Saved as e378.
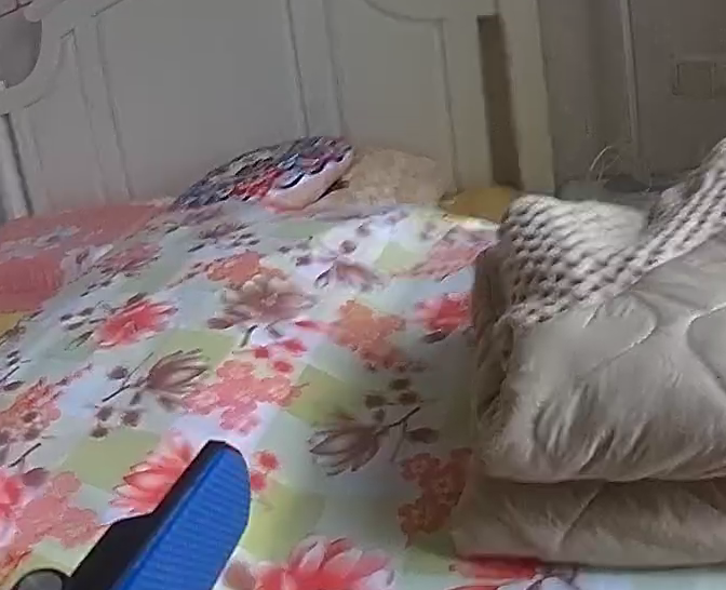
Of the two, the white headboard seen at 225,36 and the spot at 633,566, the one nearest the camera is the spot at 633,566.
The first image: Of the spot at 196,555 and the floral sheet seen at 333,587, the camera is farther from the floral sheet seen at 333,587.
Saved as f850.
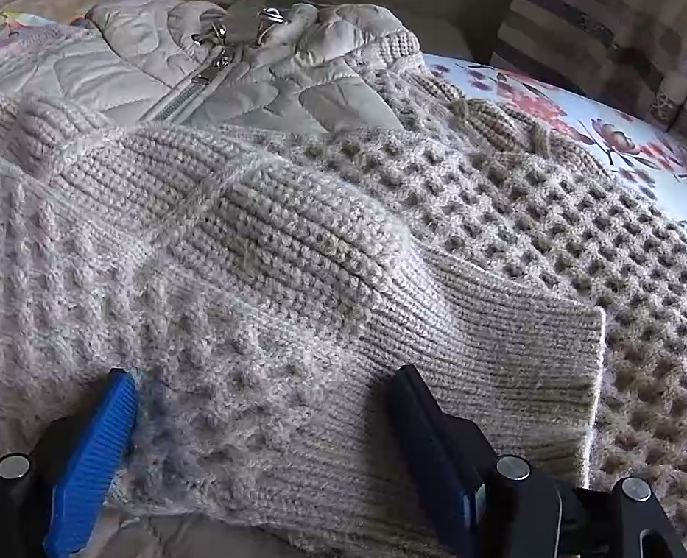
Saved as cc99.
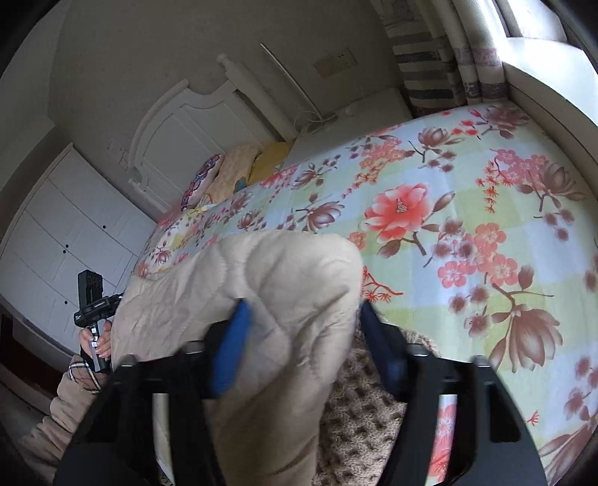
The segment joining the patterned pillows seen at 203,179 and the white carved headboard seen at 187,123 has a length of 16.2 inches.
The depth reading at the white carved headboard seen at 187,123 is 42.4 inches.
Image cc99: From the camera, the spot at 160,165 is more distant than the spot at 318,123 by 18.6 inches.
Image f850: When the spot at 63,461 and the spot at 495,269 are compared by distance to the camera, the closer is the spot at 63,461.
